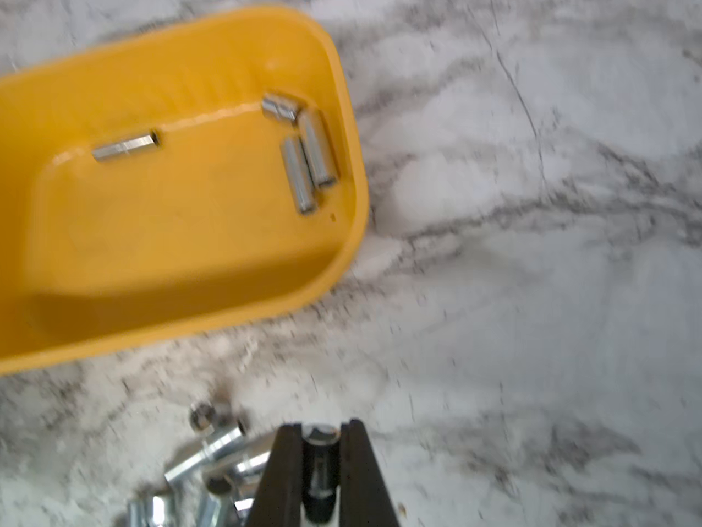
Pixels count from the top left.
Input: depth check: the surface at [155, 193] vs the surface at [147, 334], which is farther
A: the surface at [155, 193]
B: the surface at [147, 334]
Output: A
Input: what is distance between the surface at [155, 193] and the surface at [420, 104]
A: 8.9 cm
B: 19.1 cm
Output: B
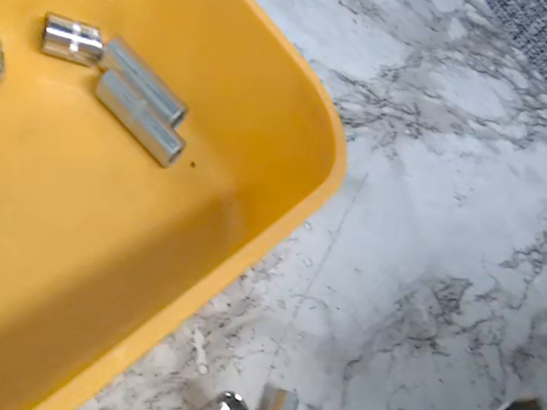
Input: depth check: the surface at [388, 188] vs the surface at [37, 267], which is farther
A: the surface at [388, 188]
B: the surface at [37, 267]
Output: A
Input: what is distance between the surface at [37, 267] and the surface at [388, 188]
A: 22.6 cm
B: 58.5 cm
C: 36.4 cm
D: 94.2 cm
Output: A
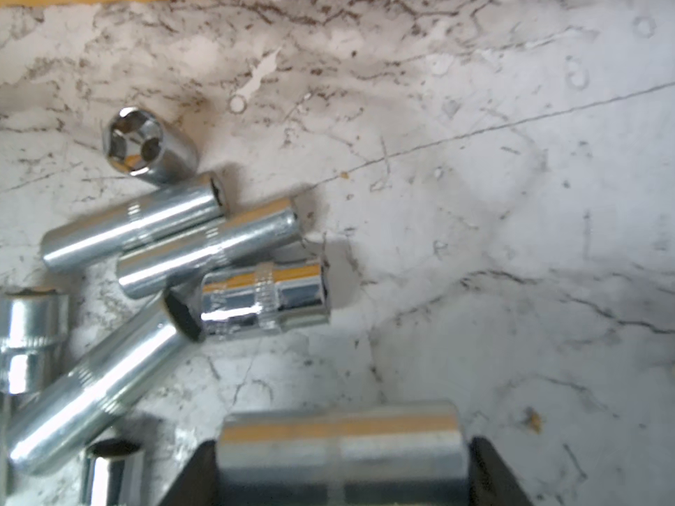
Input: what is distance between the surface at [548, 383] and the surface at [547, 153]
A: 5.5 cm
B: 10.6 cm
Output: A
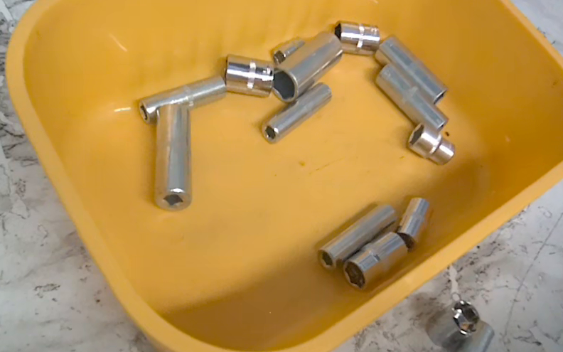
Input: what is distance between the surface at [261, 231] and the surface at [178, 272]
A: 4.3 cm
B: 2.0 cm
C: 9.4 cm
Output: A
